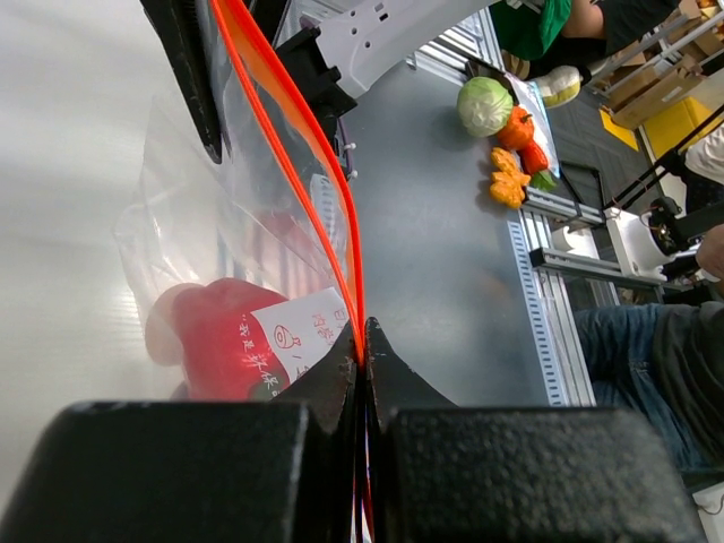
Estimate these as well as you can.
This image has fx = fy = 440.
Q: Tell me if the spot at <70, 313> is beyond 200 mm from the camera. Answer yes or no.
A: Yes
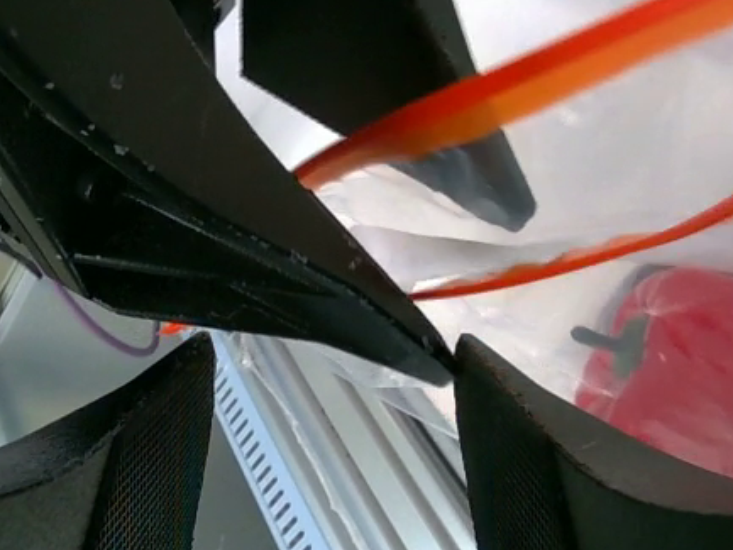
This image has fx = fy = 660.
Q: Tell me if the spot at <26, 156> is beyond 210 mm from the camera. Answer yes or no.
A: No
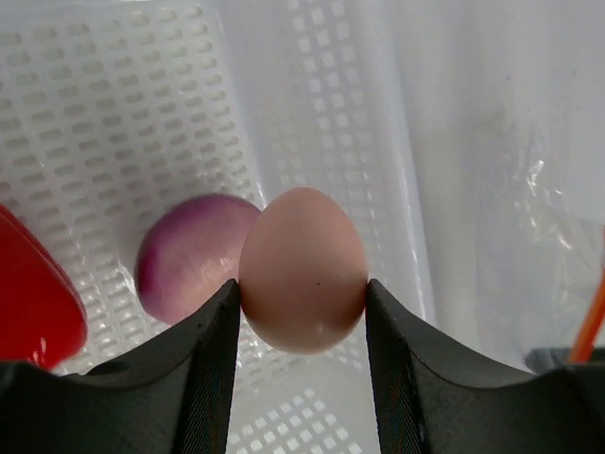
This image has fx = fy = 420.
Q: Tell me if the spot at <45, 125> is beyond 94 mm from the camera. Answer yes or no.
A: Yes
